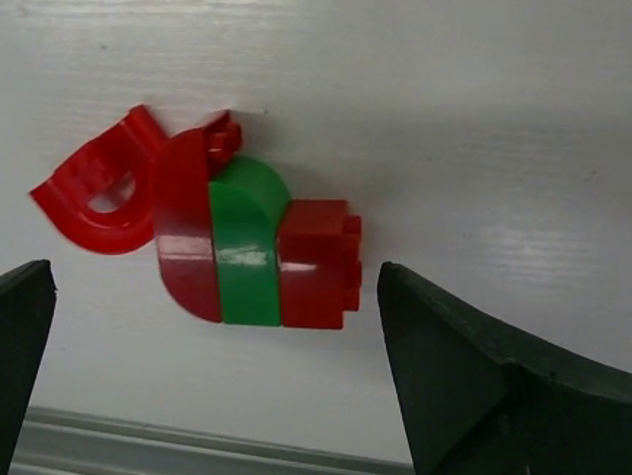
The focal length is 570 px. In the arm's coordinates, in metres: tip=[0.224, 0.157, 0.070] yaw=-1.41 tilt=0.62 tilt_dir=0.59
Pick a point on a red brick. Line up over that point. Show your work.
Red brick: at (318, 265)
Where the gripper would land: (238, 245)
Gap right in the image ≈ 0.024 m
Gap up in the image ≈ -0.004 m
Image right, in the arm's axes = (cos(yaw), sin(yaw)) = (cos(-1.41), sin(-1.41)) = (0.160, -0.987)
Image up, in the arm's axes = (-sin(yaw), cos(yaw)) = (0.987, 0.160)
Move = gap right × image right + gap up × image up = 0.024 × (0.160, -0.987) + (-0.004) × (0.987, 0.160) = (0.000, -0.024) m
New position = tip + move = (0.224, 0.157) + (0.000, -0.024) = (0.224, 0.133) m
Distance to move = √(0.000² + (-0.024)²) = 0.024 m
Lined up before the move (within 0.02 m)? 0.024 ≥ 0.02, so no
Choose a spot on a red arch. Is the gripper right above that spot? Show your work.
Red arch: at (101, 191)
Where the gripper would land: (238, 245)
Gap right in the image ≈ -0.053 m
Gap up in the image ≈ 0.008 m
Image right, in the arm's axes = (cos(yaw), sin(yaw)) = (cos(-1.41), sin(-1.41)) = (0.160, -0.987)
Image up, in the arm's axes = (-sin(yaw), cos(yaw)) = (0.987, 0.160)
Move = gap right × image right + gap up × image up = -0.053 × (0.160, -0.987) + 0.008 × (0.987, 0.160) = (-0.001, 0.054) m
New position = tip + move = (0.224, 0.157) + (-0.001, 0.054) = (0.223, 0.211) m
Distance to move = √((-0.001)² + 0.054²) = 0.054 m
Lined up (within 0.02 m)? 0.054 ≥ 0.02, so no
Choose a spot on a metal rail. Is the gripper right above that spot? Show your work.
Metal rail: at (194, 471)
Where the gripper would land: (238, 245)
Gap right in the image ≈ -0.031 m
Gap up in the image ≈ -0.127 m
Image right, in the arm's axes = (cos(yaw), sin(yaw)) = (cos(-1.41), sin(-1.41)) = (0.160, -0.987)
Image up, in the arm's axes = (-sin(yaw), cos(yaw)) = (0.987, 0.160)
Move = gap right × image right + gap up × image up = -0.031 × (0.160, -0.987) + (-0.127) × (0.987, 0.160) = (-0.130, 0.010) m
New position = tip + move = (0.224, 0.157) + (-0.130, 0.010) = (0.094, 0.167) m
Distance to move = √((-0.130)² + 0.010²) = 0.130 m
Lined up (within 0.02 m)? 0.130 ≥ 0.02, so no
